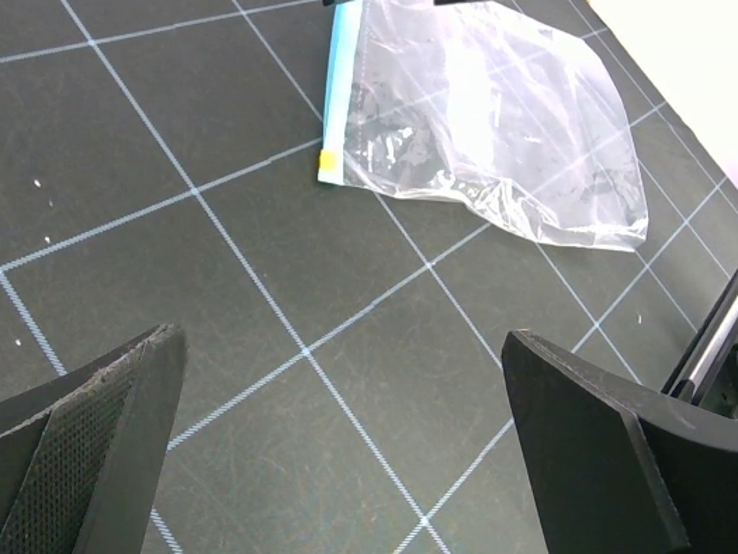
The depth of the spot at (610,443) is 3.6 in.
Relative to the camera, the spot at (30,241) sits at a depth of 10.0 in.
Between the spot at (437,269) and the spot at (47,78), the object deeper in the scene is the spot at (437,269).
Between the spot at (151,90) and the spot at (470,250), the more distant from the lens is the spot at (470,250).
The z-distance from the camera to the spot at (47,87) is 11.3 in.
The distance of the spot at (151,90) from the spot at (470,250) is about 9.0 in.
